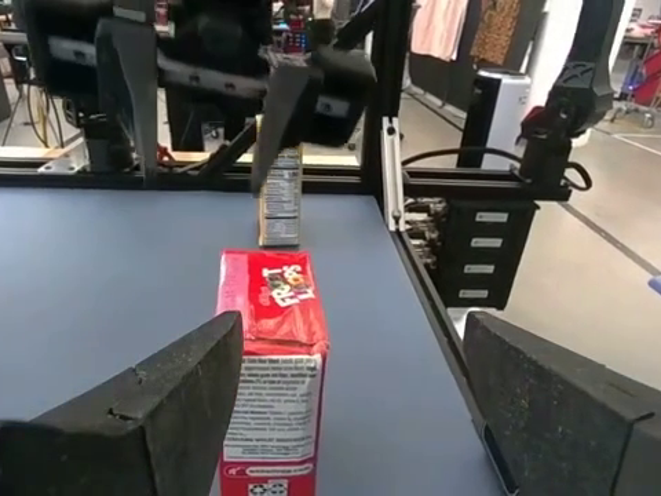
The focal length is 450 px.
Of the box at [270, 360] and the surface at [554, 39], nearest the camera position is the box at [270, 360].
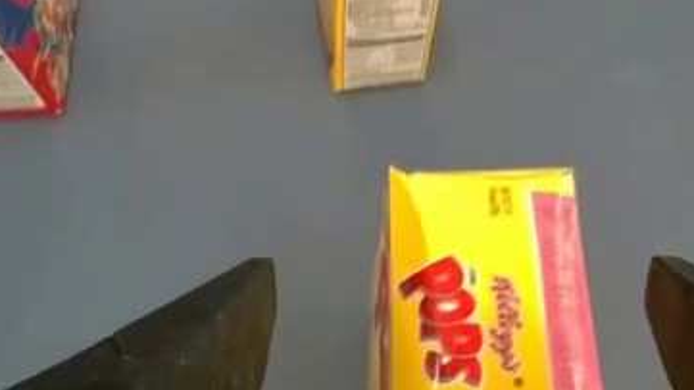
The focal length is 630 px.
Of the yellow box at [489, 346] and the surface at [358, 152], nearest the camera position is the yellow box at [489, 346].
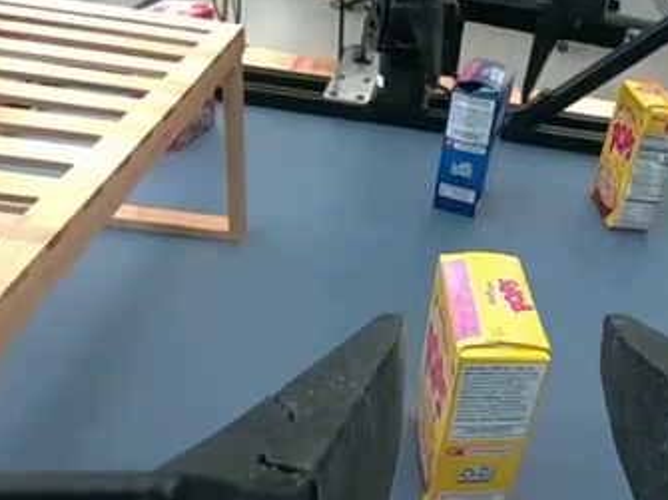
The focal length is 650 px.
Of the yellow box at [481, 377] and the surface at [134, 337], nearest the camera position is the yellow box at [481, 377].
